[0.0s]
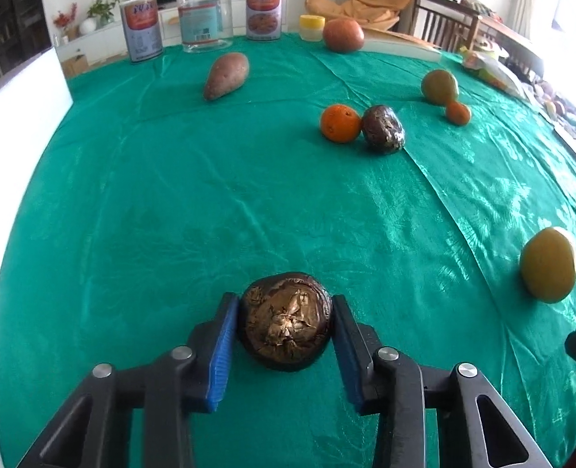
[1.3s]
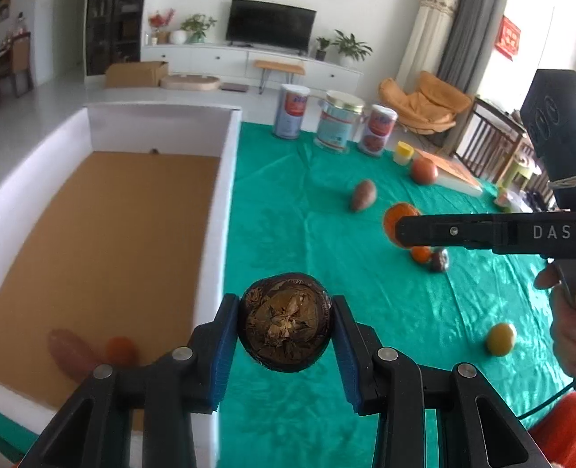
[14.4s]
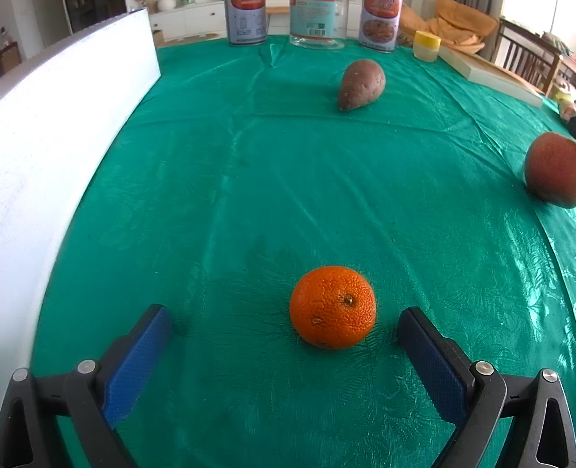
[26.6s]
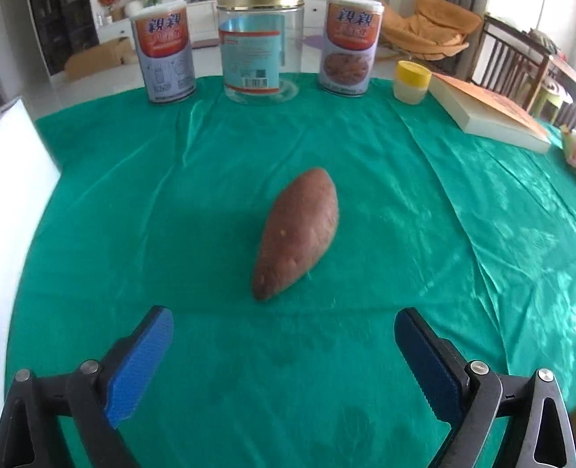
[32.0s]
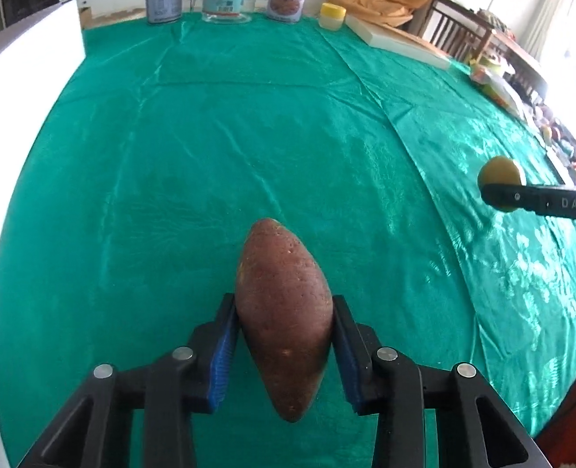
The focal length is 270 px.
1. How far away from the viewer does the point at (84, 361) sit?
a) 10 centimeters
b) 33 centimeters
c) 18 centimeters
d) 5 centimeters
a
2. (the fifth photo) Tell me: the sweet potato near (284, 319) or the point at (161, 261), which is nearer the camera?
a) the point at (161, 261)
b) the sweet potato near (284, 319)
b
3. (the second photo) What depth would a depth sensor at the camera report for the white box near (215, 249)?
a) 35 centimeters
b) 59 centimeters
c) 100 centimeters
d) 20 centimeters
d
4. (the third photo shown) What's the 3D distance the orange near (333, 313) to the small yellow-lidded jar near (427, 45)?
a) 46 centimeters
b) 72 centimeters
a
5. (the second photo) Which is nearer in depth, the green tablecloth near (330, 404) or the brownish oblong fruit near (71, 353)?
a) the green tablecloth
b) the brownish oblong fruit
b
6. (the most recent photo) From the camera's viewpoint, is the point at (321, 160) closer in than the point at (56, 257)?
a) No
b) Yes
a
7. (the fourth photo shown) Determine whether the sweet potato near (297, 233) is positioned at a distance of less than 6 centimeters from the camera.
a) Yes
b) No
b
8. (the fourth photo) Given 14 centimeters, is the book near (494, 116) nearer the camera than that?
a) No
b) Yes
a
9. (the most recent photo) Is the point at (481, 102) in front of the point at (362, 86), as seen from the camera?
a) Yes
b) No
b
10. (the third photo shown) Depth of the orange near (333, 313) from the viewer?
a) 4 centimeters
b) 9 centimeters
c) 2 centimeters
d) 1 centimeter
b
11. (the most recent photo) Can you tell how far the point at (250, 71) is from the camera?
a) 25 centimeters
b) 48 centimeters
a
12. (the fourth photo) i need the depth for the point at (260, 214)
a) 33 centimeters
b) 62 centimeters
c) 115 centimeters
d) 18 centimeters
d
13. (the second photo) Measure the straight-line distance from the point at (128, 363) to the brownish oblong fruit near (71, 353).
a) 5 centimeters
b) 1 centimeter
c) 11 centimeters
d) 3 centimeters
a
